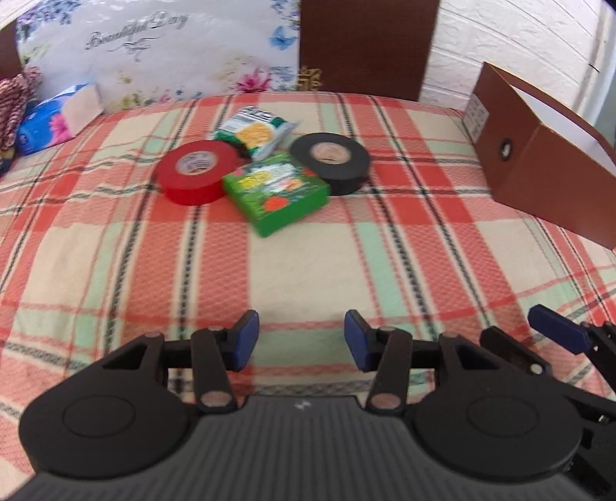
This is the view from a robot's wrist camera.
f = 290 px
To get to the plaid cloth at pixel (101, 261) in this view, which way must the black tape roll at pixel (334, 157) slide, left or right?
left

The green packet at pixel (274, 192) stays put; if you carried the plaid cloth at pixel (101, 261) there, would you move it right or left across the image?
right

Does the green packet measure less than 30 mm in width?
no

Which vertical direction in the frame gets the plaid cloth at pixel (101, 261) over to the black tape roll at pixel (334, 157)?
up

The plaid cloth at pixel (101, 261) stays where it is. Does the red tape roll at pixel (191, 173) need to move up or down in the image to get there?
down

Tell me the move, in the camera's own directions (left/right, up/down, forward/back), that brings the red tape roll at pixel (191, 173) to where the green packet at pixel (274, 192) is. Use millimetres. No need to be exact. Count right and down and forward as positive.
[73, 22, -18]

